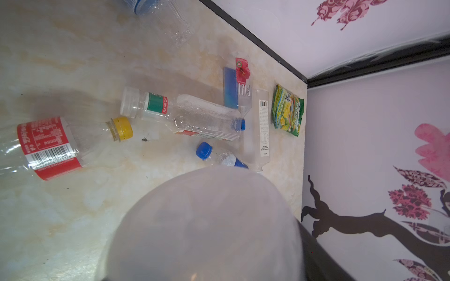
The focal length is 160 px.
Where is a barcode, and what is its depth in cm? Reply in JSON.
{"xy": [261, 126], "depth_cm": 37.1}
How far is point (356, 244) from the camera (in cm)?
51.7
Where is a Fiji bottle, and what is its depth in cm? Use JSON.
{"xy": [240, 89], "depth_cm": 33.6}
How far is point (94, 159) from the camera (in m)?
0.224
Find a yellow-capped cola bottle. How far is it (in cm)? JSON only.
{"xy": [49, 148], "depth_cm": 15.6}
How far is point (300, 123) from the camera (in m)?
0.562
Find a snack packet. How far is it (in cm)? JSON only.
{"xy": [288, 109], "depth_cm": 51.2}
